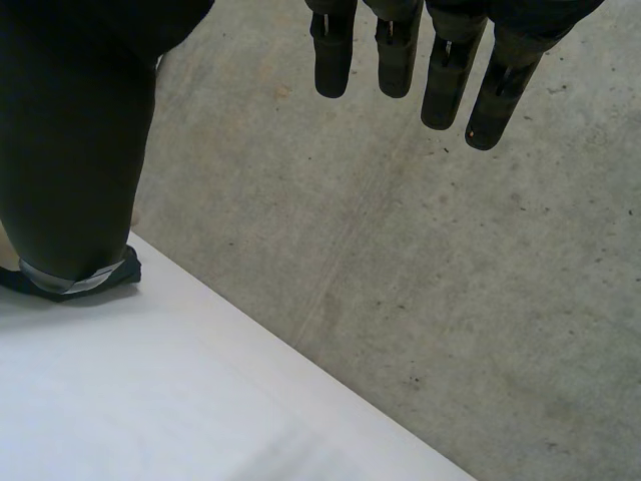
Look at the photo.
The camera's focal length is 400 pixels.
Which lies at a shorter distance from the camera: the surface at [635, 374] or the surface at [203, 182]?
the surface at [635, 374]
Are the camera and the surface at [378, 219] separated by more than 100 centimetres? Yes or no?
no
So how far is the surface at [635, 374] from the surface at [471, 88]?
46.8 centimetres
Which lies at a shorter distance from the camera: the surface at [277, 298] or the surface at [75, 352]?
the surface at [75, 352]
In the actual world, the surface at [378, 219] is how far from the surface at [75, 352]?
46.7 centimetres
